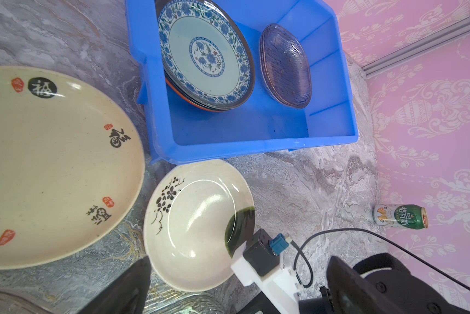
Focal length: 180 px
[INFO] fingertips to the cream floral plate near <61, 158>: 18.8 cm
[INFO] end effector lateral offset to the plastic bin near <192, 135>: left 6.0 cm
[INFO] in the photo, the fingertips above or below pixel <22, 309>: above
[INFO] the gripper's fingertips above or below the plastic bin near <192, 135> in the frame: below
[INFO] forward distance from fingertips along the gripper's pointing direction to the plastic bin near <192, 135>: 17.7 cm
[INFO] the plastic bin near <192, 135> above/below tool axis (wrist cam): up 0.6 cm
